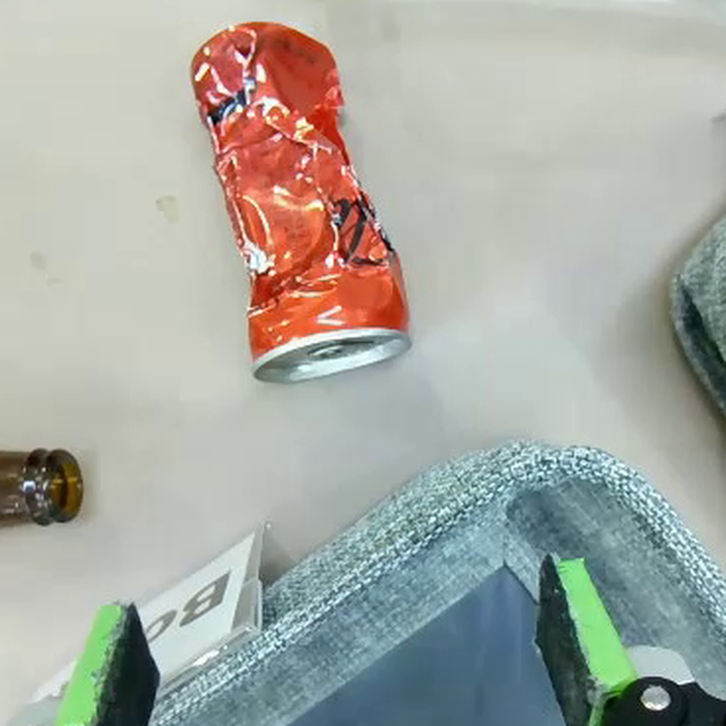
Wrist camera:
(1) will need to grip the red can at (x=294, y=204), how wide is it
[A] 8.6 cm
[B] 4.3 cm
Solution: [B] 4.3 cm
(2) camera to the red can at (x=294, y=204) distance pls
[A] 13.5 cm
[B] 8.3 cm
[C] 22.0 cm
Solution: [C] 22.0 cm
